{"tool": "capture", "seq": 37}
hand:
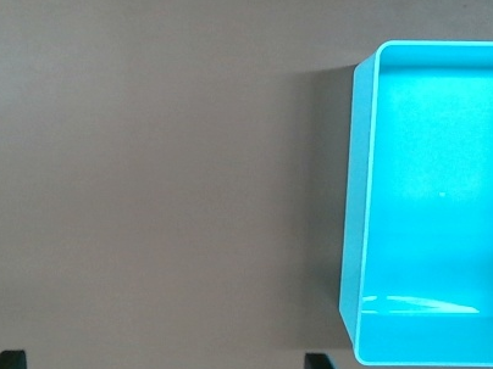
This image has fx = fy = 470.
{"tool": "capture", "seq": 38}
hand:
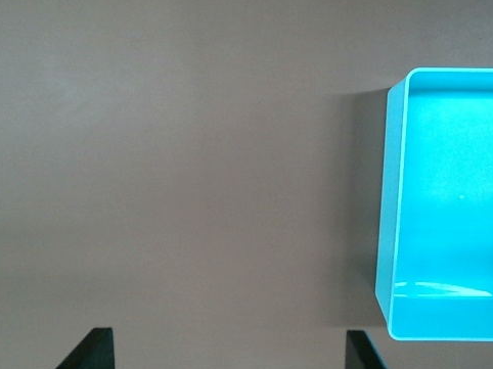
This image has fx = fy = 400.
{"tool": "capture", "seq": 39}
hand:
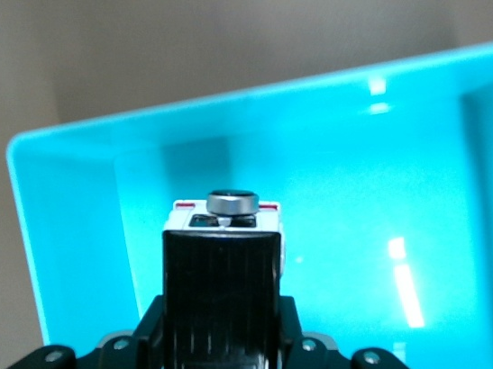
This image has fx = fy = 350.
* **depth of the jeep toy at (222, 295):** 12.0 cm
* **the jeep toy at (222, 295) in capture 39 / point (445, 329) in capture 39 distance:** 24.5 cm
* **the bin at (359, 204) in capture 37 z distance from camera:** 50.8 cm
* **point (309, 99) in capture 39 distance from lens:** 21.1 cm
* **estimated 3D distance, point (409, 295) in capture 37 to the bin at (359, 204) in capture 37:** 16.4 cm
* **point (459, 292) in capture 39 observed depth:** 27.5 cm
